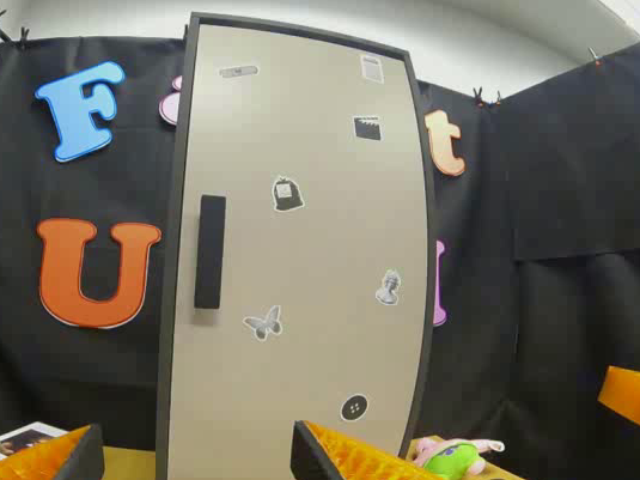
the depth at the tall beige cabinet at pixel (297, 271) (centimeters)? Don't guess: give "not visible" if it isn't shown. approx. 47.9 centimeters
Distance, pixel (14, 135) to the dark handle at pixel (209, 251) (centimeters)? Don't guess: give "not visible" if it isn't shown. approx. 82.4 centimeters
